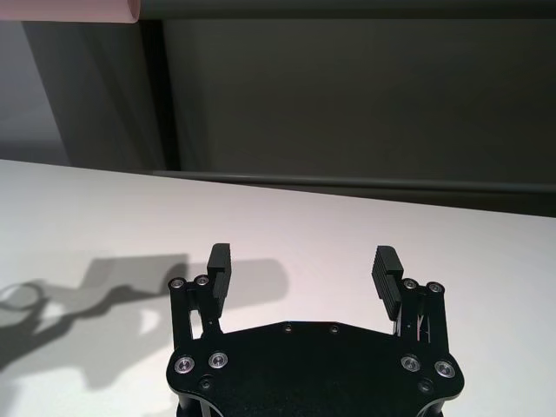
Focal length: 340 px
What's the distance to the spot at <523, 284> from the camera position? 0.307m.
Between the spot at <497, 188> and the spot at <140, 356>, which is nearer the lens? The spot at <140, 356>.
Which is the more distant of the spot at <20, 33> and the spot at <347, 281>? The spot at <20, 33>.
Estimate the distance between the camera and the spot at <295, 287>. 0.307m.
